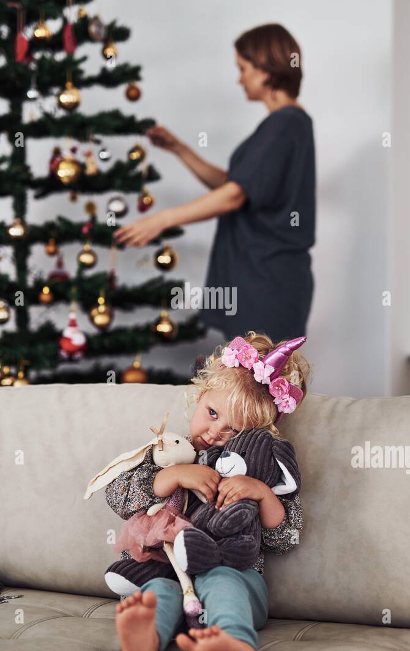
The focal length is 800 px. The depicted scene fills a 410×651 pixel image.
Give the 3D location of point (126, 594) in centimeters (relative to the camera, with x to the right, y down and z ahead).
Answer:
(-13, 44, 131)

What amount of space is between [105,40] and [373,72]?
3.61ft

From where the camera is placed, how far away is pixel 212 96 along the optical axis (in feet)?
11.2

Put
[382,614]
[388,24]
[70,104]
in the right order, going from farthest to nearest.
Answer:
[388,24], [70,104], [382,614]

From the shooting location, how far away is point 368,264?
323 centimetres

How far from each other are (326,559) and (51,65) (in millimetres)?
1899

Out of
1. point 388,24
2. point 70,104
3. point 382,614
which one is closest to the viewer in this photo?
point 382,614

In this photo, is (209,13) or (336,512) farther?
(209,13)

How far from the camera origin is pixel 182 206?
2860 mm

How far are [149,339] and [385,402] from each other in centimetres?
141

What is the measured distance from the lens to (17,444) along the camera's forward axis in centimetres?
158

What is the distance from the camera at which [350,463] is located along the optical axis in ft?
4.46

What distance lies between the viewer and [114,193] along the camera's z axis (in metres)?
3.58

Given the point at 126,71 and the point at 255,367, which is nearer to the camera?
the point at 255,367

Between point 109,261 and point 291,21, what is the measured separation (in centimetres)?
127

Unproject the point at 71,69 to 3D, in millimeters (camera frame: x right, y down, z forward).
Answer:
(-434, -830, 2594)

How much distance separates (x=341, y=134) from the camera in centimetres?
324

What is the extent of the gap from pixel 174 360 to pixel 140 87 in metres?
1.21

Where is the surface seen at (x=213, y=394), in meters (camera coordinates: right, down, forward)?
(0.01, 0.12, 1.38)

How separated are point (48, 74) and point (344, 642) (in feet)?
6.71

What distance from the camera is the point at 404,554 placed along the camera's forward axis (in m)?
1.28

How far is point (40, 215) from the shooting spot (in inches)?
143

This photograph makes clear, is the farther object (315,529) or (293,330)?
(293,330)
